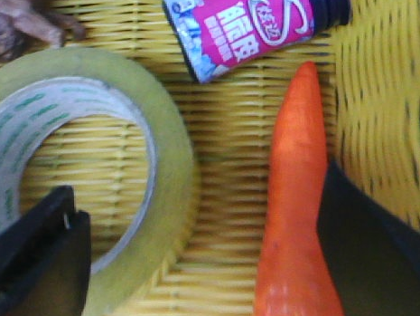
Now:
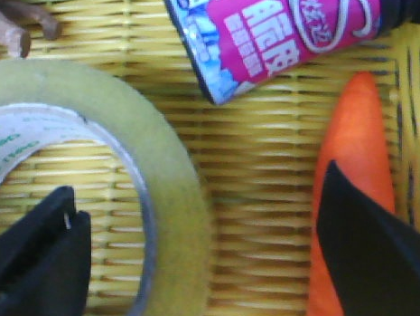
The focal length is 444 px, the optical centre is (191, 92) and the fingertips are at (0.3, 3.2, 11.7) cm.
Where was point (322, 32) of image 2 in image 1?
[273, 29]
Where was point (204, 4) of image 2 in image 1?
[191, 10]
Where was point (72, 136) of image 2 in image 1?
[94, 109]
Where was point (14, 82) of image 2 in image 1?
[58, 63]
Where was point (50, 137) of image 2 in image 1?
[77, 109]
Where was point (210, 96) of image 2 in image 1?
[195, 75]
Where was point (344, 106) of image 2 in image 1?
[293, 86]
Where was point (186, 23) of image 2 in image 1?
[178, 22]
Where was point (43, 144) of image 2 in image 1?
[71, 117]
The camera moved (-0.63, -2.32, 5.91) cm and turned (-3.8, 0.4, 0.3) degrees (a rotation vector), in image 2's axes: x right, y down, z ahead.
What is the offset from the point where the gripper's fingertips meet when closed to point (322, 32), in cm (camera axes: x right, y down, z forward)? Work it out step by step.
Match in image 1: (273, 29)
Lens distortion: small
Without the rotation = (273, 29) rotated by (3.8, -0.4, -0.3) degrees = (270, -2)
Parallax in x = 270 - 322 = -52 px
Pixels from centre = 270 - 191 = 79 px
Depth = (focal length * move right - pixels from centre * move ahead) / parallax = (444 * (-0.63) - 79 * 5.91) / (-52) = (-279.72 - 466.89) / (-52) = -746.61 / (-52) = 14.4 cm
Right of the camera = (x - centre x) * depth / focal length = (322 - 191) * 14.4 / 444 = 4.2 cm
Down from the camera = (y - centre y) * depth / focal length = (32 - 92) * 14.4 / 444 = -1.9 cm
Offset = (right, down, depth) - fingertips = (4.2, -1.9, 14.4) - (0.3, 3.2, 11.7) = (3.9, -5.1, 2.7) cm
If I closed now, would that point be between the fingertips? no
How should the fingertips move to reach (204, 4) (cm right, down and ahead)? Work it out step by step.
Match in image 1: (191, 10)
Lens distortion: small
Without the rotation = (191, 10) rotated by (3.8, -0.4, -0.3) degrees = (187, -21)
Parallax in y = -21 - 4 = -25 px
Pixels from centre = -21 - 92 = -113 px
Depth = (focal length * move down - pixels from centre * move ahead) / parallax = (444 * (-2.32) - (-113) * 5.91) / (-25) = (-1030.08 - (-667.83)) / (-25) = -362.25 / (-25) = 14.5 cm
Right of the camera = (x - centre x) * depth / focal length = (204 - 191) * 14.5 / 444 = 0.4 cm
Down from the camera = (y - centre y) * depth / focal length = (4 - 92) * 14.5 / 444 = -2.9 cm
Offset = (right, down, depth) - fingertips = (0.4, -2.9, 14.5) - (0.3, 3.2, 11.7) = (0.1, -6.1, 2.8) cm
If I closed now, would that point be between the fingertips? no
